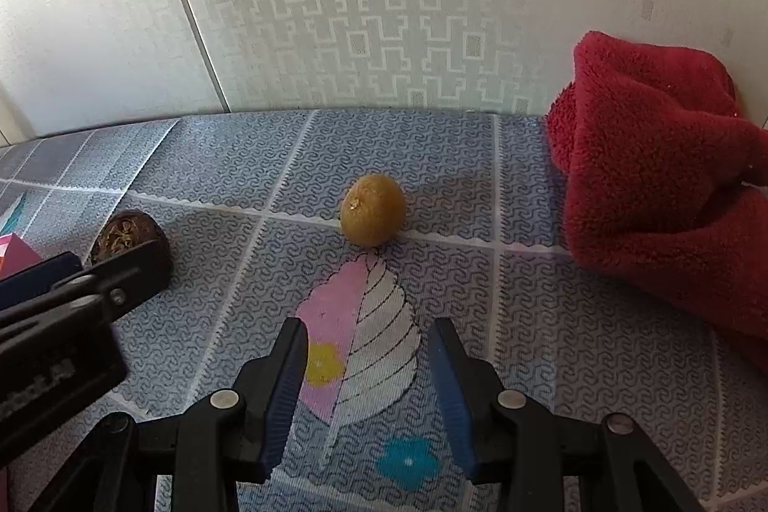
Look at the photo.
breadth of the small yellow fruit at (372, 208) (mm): 25
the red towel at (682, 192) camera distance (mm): 90
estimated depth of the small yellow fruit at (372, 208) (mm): 140
